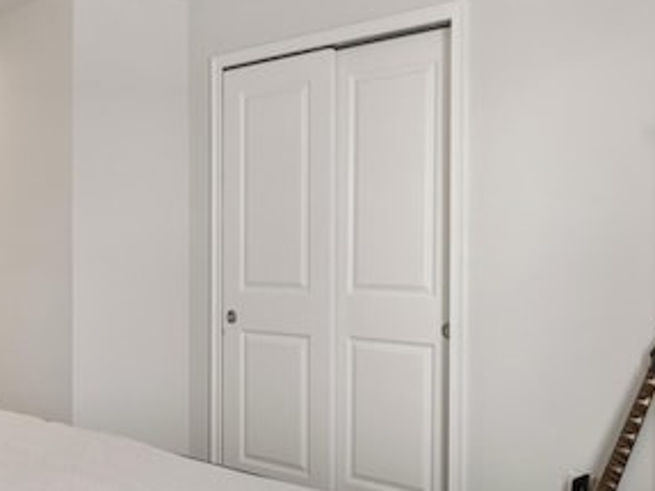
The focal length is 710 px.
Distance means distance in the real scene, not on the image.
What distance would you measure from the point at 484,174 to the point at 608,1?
695 mm

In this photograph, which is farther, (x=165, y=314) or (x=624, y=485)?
(x=165, y=314)

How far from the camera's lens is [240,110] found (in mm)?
3369

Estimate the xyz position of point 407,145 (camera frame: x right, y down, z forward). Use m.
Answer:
(0.32, -0.40, 2.85)

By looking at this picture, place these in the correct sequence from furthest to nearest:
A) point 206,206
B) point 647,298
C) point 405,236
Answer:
point 206,206, point 405,236, point 647,298

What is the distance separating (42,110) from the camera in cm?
351

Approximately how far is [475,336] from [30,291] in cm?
222

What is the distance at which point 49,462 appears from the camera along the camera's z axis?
165 cm

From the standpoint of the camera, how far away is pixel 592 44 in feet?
7.86

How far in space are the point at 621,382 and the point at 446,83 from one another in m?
1.26

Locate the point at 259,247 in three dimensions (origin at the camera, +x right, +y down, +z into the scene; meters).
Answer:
(-0.32, 0.01, 3.31)

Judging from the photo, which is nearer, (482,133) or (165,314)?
(482,133)

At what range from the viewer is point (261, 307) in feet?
10.8

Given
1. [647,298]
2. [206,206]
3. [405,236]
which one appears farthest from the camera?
[206,206]

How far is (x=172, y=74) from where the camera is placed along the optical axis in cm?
357

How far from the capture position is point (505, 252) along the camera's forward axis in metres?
2.56

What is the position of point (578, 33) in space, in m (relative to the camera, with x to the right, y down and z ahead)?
(0.85, -0.72, 2.42)

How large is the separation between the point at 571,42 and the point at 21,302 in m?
2.81

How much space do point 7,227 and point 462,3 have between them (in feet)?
8.26

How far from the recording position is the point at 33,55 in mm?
3576

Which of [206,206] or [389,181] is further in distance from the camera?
[206,206]

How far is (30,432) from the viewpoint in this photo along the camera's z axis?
1922mm

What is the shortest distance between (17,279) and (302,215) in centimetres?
157
